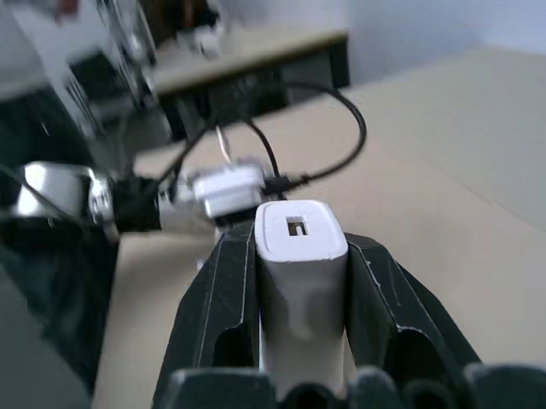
What's the camera's distance to the white charger seen at column 299, row 256?
The distance from the camera to the white charger seen at column 299, row 256 comes out to 76 millimeters.
Find the depth of the spot at pixel column 264, row 302.
The distance from the camera to the spot at pixel column 264, row 302 is 81 millimeters.
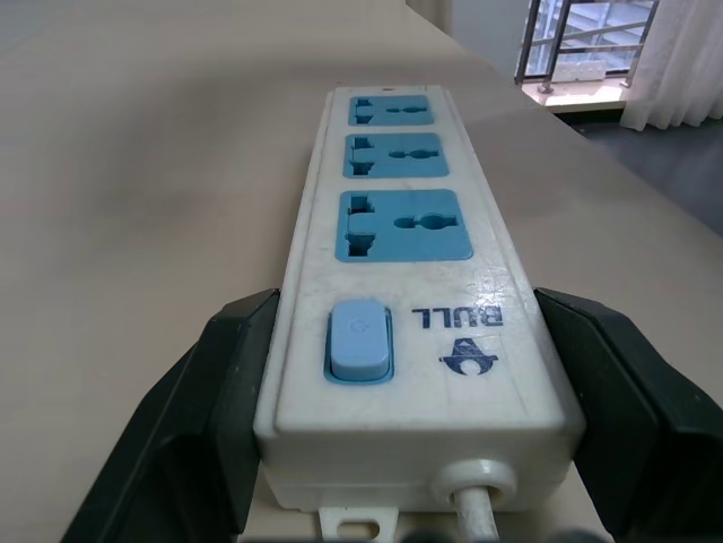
What's the camera's distance to the power strip seen at column 411, row 282?
The distance from the camera to the power strip seen at column 411, row 282 comes out to 100 millimeters.
Find the depth of the blue switch seen at column 358, row 339.
The distance from the camera to the blue switch seen at column 358, row 339 is 82 millimeters.
